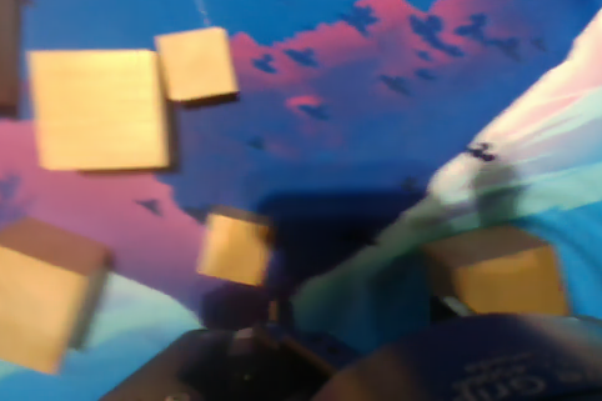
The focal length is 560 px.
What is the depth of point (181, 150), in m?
0.288
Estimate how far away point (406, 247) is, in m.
0.304
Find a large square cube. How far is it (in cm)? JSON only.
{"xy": [99, 100], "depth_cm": 23.6}
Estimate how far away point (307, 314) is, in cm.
30.4
